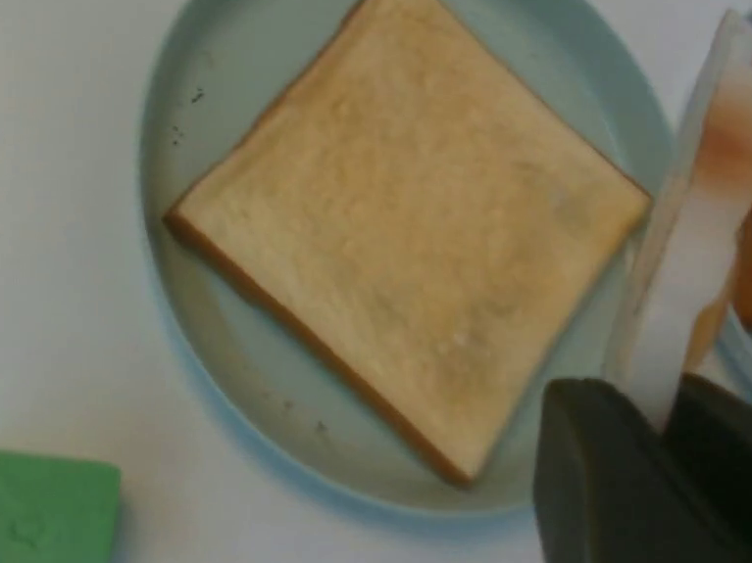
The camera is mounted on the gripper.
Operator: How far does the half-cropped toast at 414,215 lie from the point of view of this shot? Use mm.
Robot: 264 mm
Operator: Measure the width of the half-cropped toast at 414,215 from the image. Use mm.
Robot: 110 mm
